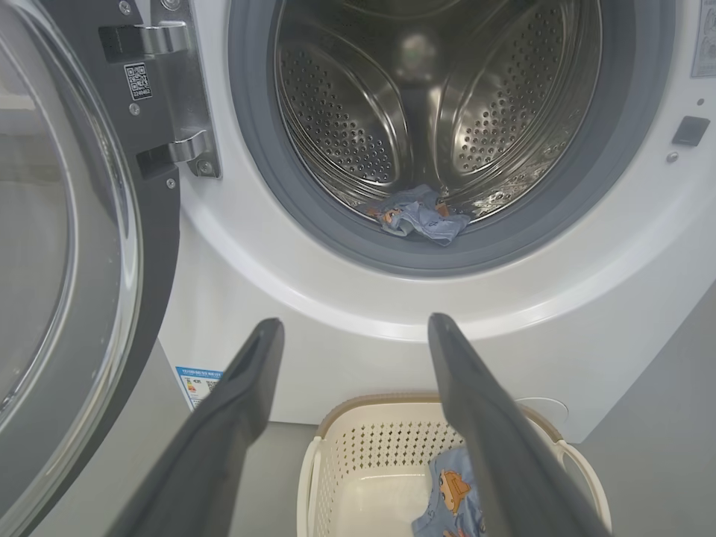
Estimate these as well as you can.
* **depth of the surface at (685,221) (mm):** 298
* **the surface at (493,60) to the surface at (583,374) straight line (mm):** 433
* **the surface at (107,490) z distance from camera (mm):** 464
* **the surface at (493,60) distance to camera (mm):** 506
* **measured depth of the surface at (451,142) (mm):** 576
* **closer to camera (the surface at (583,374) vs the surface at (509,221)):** surface at (509,221)
